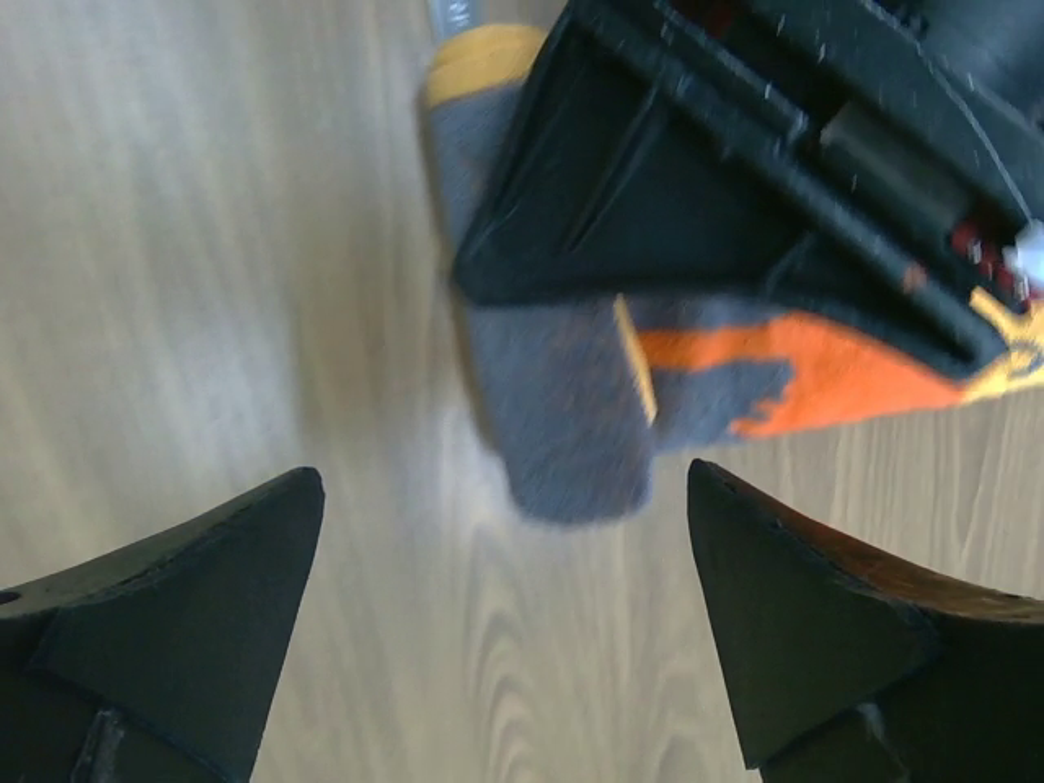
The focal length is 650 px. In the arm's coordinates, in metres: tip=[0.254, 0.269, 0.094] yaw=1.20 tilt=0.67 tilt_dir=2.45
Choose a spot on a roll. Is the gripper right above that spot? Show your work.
Roll: at (563, 431)
Where the gripper would land: (461, 408)
Error right in the image ≈ 0.021 m
Error up in the image ≈ 0.003 m
Image right, in the arm's axes = (cos(yaw), sin(yaw)) = (cos(1.20), sin(1.20)) = (0.362, 0.932)
Image up, in the arm's axes = (-sin(yaw), cos(yaw)) = (-0.932, 0.362)
Move = error right * image right + error up * image up = 0.021 * (0.362, 0.932) + 0.003 * (-0.932, 0.362) = (0.005, 0.021) m
Target = tip + move = (0.254, 0.269) + (0.005, 0.021) = (0.259, 0.290) m
Length of the move = sqrt(0.005^2 + 0.021^2) = 0.022 m
Lined up (within 0.02 m)? 0.022 >= 0.02, so no
